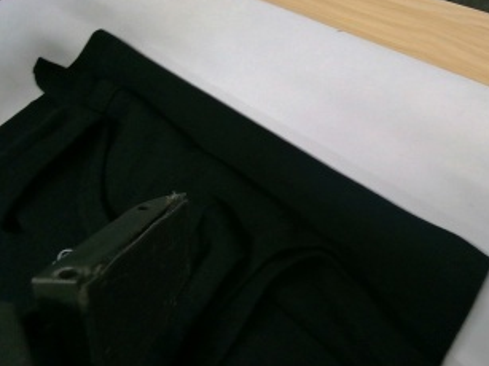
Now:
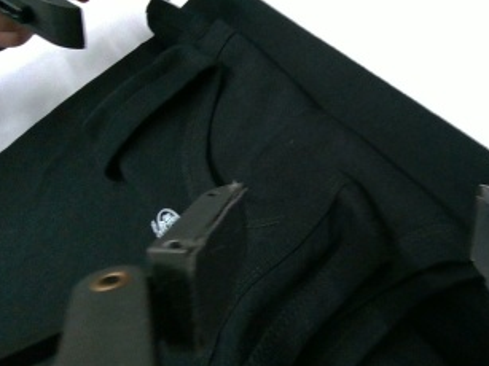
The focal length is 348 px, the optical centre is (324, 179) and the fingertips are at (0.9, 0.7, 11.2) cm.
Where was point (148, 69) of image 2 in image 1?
[38, 129]
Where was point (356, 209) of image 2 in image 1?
[218, 223]
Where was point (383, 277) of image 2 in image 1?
[241, 270]
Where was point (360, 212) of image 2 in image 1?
[221, 225]
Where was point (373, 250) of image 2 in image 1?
[232, 252]
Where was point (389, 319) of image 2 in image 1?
[250, 301]
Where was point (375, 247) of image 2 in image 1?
[233, 249]
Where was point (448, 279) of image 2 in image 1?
[287, 262]
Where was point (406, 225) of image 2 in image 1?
[258, 228]
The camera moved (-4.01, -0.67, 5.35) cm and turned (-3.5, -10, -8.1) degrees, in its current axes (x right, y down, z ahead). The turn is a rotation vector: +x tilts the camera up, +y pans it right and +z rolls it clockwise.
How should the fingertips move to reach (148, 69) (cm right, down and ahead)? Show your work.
In image 1: (38, 129)
Lens distortion: small, but the shift is too small to rely on once the turn is undone
Estimated depth ~ 25.5 cm
Right of the camera ~ -13.0 cm
Down from the camera ~ -8.2 cm
From the fingertips = (right, down, depth) - fingertips = (-13.0, -8.2, 25.5) - (0.9, 0.7, 11.2) = (-13.9, -8.9, 14.3) cm
Between the fingers? no
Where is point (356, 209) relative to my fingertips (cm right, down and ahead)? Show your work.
In image 1: (218, 223)
Lens distortion: small
Corrected for the turn = (218, 223) rotated by (3.5, 10, 8.1) degrees = (278, 190)
Parallax in x = 278 - 356 = -78 px
Pixels from centre = 278 - 324 = -46 px
Depth = (focal length * move right - pixels from centre * move ahead) / parallax = (348 * (-4.01) - (-46) * 5.35) / (-78) = (-1395.48 - (-246.1)) / (-78) = -1149.38 / (-78) = 14.7 cm
Right of the camera = (x - centre x) * depth / focal length = (356 - 324) * 14.7 / 348 = 1.4 cm
Down from the camera = (y - centre y) * depth / focal length = (209 - 179) * 14.7 / 348 = 1.3 cm
From the fingertips = (right, down, depth) - fingertips = (1.4, 1.3, 14.7) - (0.9, 0.7, 11.2) = (0.5, 0.6, 3.5) cm
Between the fingers? no
